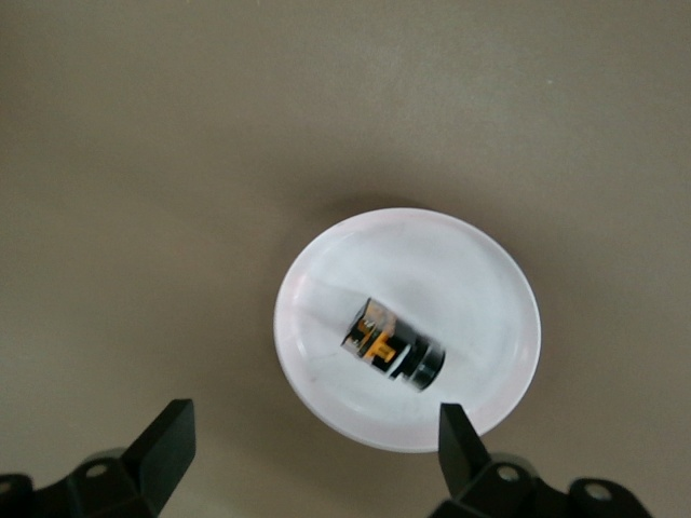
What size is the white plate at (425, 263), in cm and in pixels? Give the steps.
Real span: about 18.5 cm
Opposite edges: (274, 330), (539, 330)
Span in pixels = 539 - 274 = 265 px
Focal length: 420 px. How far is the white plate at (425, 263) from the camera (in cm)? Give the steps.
Distance from the camera = focal length * real span / span in pixels = 420 * 18.5 / 265 = 29.3 cm
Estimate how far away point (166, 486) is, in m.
0.126
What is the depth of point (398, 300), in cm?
29.8
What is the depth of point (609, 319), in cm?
27.9
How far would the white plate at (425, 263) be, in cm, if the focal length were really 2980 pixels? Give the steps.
Distance from the camera = focal length * real span / span in pixels = 2980 * 18.5 / 265 = 208.0 cm
